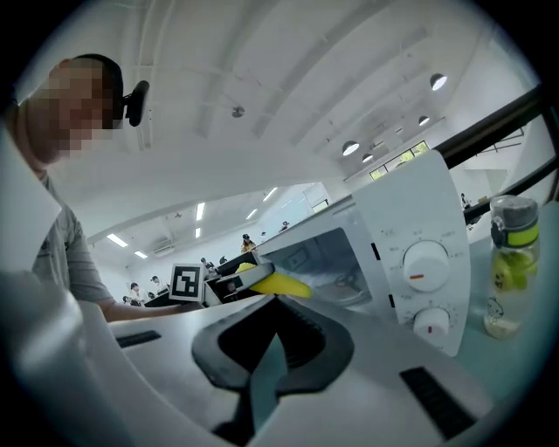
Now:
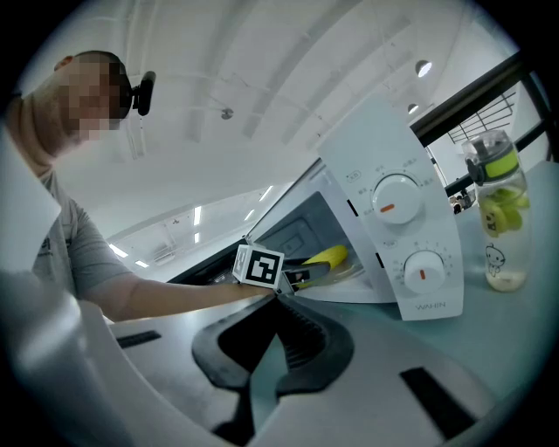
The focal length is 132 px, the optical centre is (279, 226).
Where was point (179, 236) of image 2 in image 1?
[180, 229]
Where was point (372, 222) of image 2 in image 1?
[395, 276]
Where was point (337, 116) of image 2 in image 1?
[347, 122]
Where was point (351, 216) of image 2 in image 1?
[372, 257]
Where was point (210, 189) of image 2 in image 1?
[215, 186]
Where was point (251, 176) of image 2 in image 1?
[257, 176]
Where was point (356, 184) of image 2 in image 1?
[389, 241]
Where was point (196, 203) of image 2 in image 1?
[200, 200]
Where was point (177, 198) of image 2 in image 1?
[181, 193]
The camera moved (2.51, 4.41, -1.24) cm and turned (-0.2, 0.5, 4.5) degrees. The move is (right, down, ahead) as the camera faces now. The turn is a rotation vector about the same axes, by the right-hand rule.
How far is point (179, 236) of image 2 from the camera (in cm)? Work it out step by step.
In image 1: (180, 229)
Lens distortion: too large to triangulate
Depth by eye: about 484.9 cm
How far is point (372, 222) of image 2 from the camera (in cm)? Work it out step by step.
In image 1: (395, 276)
Lens distortion: too large to triangulate
Depth by eye: about 11.3 cm
